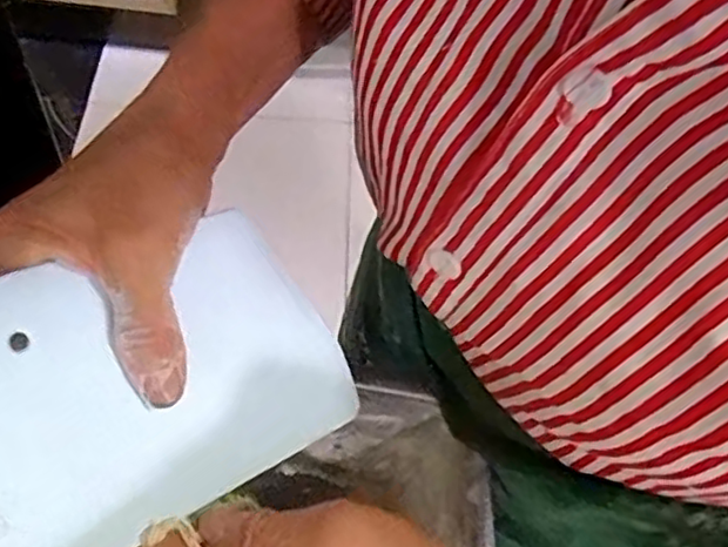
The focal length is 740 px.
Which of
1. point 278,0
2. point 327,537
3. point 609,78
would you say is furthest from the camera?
point 278,0

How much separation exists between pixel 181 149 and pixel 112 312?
0.064 m

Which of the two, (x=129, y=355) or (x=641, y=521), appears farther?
(x=641, y=521)

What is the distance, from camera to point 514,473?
0.384 m

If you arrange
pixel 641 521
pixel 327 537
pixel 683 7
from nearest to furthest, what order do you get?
1. pixel 683 7
2. pixel 327 537
3. pixel 641 521

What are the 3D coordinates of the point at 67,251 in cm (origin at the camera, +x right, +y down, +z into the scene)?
(-10.2, -0.8, 24.8)

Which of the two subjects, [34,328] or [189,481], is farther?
[189,481]

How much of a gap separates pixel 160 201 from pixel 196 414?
8.2 cm

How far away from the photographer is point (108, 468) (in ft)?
0.836

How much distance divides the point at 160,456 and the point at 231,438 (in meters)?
0.029

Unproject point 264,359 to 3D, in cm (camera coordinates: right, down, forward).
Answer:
(-4.0, 3.4, 29.9)

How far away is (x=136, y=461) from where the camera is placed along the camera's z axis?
261mm

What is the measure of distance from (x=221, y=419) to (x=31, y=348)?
0.076 meters

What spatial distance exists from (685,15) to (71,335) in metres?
0.210

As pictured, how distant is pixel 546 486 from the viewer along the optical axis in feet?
1.263

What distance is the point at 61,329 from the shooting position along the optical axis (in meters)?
0.252

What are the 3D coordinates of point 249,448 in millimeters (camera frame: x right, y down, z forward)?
(-45, 67, 288)

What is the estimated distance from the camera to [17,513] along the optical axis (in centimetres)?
23.2

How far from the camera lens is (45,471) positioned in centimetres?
24.1

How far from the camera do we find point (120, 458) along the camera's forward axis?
25.8cm

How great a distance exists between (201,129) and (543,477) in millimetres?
240

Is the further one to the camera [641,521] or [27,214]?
[641,521]

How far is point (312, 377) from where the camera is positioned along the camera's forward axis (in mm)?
310
